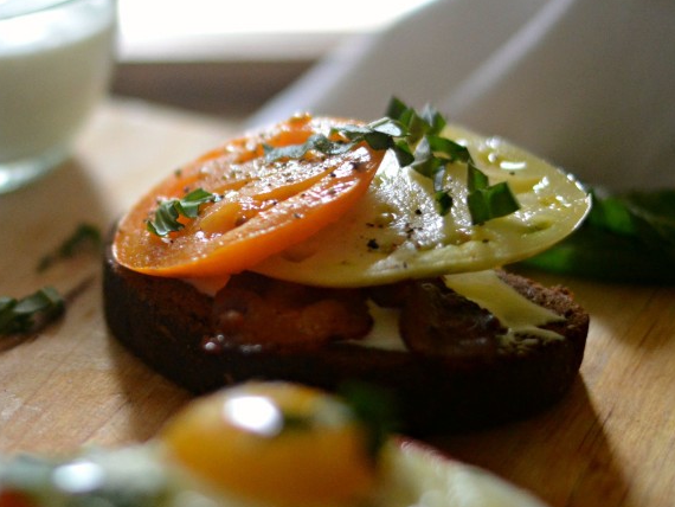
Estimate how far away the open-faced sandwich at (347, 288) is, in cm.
56.0
